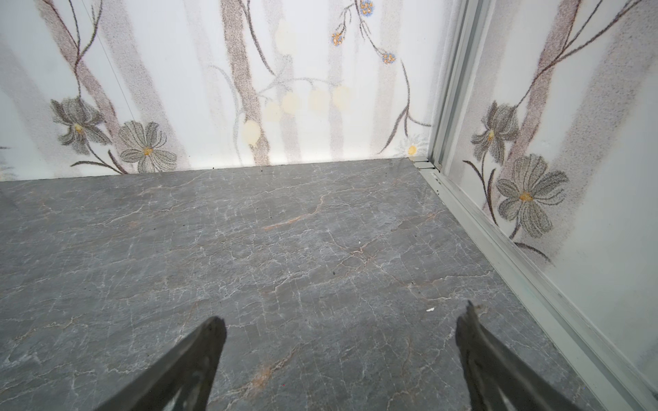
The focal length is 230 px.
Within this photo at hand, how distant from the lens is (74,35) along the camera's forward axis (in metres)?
0.36

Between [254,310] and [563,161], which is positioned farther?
[563,161]

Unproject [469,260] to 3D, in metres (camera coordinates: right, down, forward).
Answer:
(0.153, 0.064, 0.264)

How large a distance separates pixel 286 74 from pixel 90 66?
1.053ft

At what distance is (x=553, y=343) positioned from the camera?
19.3cm

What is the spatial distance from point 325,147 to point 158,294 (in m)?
0.36

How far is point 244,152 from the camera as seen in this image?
0.48 metres

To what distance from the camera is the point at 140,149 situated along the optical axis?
0.45m

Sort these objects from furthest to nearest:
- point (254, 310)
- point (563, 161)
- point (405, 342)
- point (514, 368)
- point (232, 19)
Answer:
1. point (232, 19)
2. point (563, 161)
3. point (254, 310)
4. point (405, 342)
5. point (514, 368)

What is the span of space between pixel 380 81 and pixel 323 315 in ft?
1.32

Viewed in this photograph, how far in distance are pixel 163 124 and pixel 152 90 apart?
0.06 metres

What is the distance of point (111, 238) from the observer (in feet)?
0.98

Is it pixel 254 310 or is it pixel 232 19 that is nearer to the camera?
pixel 254 310

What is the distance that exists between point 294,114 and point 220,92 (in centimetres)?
13.7

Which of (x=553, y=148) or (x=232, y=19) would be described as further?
(x=232, y=19)

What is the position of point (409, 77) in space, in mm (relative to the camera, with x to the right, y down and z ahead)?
(144, -220, 450)

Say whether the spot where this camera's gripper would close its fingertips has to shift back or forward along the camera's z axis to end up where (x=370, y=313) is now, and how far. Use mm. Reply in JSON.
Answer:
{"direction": "forward", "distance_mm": 122}

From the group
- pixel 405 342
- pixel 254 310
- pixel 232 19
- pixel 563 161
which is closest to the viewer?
pixel 405 342

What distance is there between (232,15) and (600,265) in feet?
1.90

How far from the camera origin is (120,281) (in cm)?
24.9

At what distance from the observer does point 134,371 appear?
0.18 metres

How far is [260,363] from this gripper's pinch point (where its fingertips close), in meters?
0.13

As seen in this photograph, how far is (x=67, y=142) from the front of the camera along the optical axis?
0.43 meters

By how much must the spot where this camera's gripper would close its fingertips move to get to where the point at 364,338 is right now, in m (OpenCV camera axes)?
(0.026, 0.061, 0.104)

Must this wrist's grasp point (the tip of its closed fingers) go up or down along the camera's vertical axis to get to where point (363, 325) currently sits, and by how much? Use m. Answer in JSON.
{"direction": "down", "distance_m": 0.055}

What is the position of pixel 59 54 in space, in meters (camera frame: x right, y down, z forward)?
(-0.445, -0.218, 0.374)

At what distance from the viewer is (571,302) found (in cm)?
26.3
